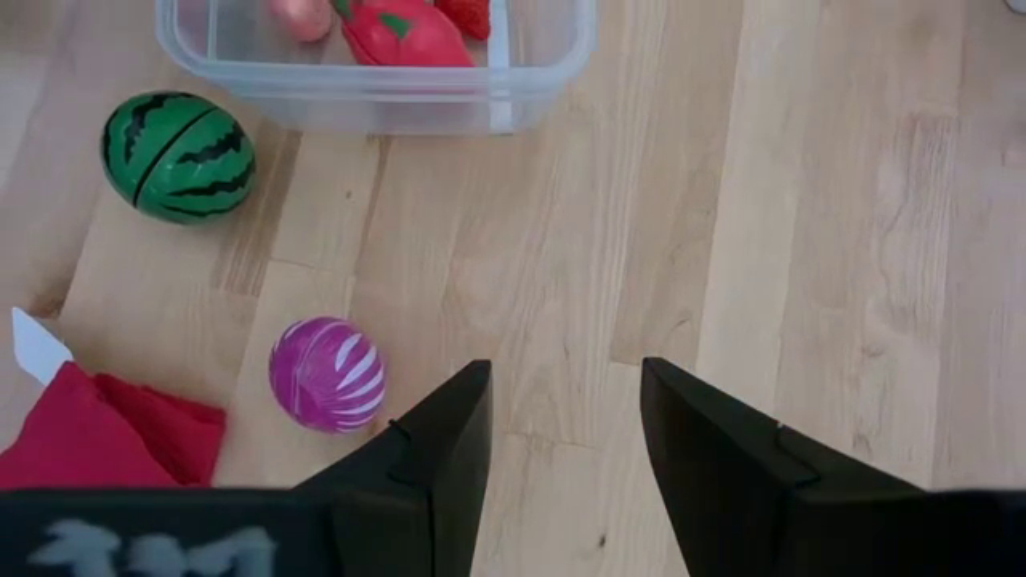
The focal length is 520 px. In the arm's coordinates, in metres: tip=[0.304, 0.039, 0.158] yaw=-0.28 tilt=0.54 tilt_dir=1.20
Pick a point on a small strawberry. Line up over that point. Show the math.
Small strawberry: at (475, 26)
Spot straight below the gripper: (518, 381)
Offset right in the picture ≈ -0.025 m
Offset up in the picture ≈ 0.191 m
Picture right, in the arm's axes = (cos(yaw), sin(yaw)) = (cos(-0.28), sin(-0.28)) = (0.961, -0.276)
Picture up, in the arm's axes = (-sin(yaw), cos(yaw)) = (0.276, 0.961)
Move = offset right * picture right + offset up * picture up = -0.025 * (0.961, -0.276) + 0.191 * (0.276, 0.961) = (0.029, 0.190) m
New position = tip + move = (0.304, 0.039) + (0.029, 0.190) = (0.333, 0.229) m
Length of the move = sqrt(0.029^2 + 0.190^2) = 0.192 m
Lined up before the move (within 0.02 m)? 0.192 >= 0.02, so no
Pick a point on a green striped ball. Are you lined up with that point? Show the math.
Green striped ball: at (180, 161)
Spot straight below the gripper: (518, 381)
Offset right in the picture ≈ -0.148 m
Offset up in the picture ≈ 0.093 m
Picture right, in the arm's axes = (cos(yaw), sin(yaw)) = (cos(-0.28), sin(-0.28)) = (0.961, -0.276)
Picture up, in the arm's axes = (-sin(yaw), cos(yaw)) = (0.276, 0.961)
Move = offset right * picture right + offset up * picture up = -0.148 * (0.961, -0.276) + 0.093 * (0.276, 0.961) = (-0.117, 0.130) m
New position = tip + move = (0.304, 0.039) + (-0.117, 0.130) = (0.187, 0.169) m
Length of the move = sqrt((-0.117)^2 + 0.130^2) = 0.175 m
Lined up (within 0.02 m)? 0.175 >= 0.02, so no
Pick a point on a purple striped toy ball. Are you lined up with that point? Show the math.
Purple striped toy ball: at (326, 359)
Spot straight below the gripper: (518, 381)
Offset right in the picture ≈ -0.086 m
Offset up in the picture ≈ 0.009 m
Picture right, in the arm's axes = (cos(yaw), sin(yaw)) = (cos(-0.28), sin(-0.28)) = (0.961, -0.276)
Picture up, in the arm's axes = (-sin(yaw), cos(yaw)) = (0.276, 0.961)
Move = offset right * picture right + offset up * picture up = -0.086 * (0.961, -0.276) + 0.009 * (0.276, 0.961) = (-0.080, 0.032) m
New position = tip + move = (0.304, 0.039) + (-0.080, 0.032) = (0.224, 0.071) m
Length of the move = sqrt((-0.080)^2 + 0.032^2) = 0.086 m
Lined up (within 0.02 m)? 0.086 >= 0.02, so no
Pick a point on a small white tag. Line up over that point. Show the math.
Small white tag: at (40, 351)
Spot straight below the gripper: (518, 381)
Offset right in the picture ≈ -0.228 m
Offset up in the picture ≈ 0.014 m
Picture right, in the arm's axes = (cos(yaw), sin(yaw)) = (cos(-0.28), sin(-0.28)) = (0.961, -0.276)
Picture up, in the arm's axes = (-sin(yaw), cos(yaw)) = (0.276, 0.961)
Move = offset right * picture right + offset up * picture up = -0.228 * (0.961, -0.276) + 0.014 * (0.276, 0.961) = (-0.215, 0.076) m
New position = tip + move = (0.304, 0.039) + (-0.215, 0.076) = (0.089, 0.115) m
Length of the move = sqrt((-0.215)^2 + 0.076^2) = 0.228 m
Lined up before the move (within 0.02 m)? 0.228 >= 0.02, so no
